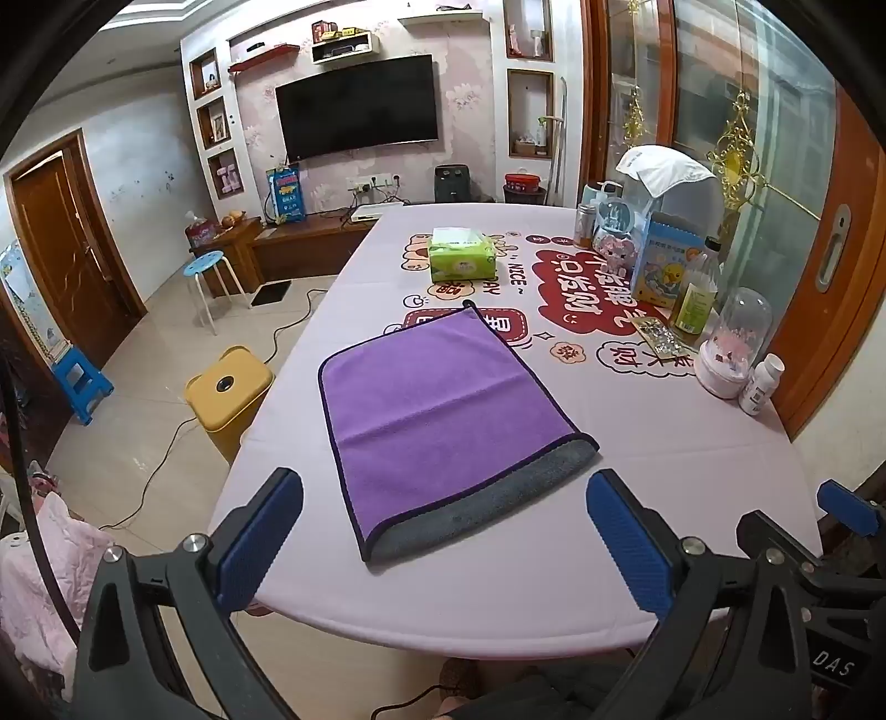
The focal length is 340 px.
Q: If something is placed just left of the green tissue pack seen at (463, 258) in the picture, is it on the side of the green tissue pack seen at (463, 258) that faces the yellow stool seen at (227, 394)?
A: yes
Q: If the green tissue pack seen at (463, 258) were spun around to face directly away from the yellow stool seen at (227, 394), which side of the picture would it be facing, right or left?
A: right
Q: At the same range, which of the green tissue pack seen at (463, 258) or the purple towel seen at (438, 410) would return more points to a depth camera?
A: the purple towel
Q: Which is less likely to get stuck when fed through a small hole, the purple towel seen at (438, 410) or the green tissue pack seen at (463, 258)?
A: the green tissue pack
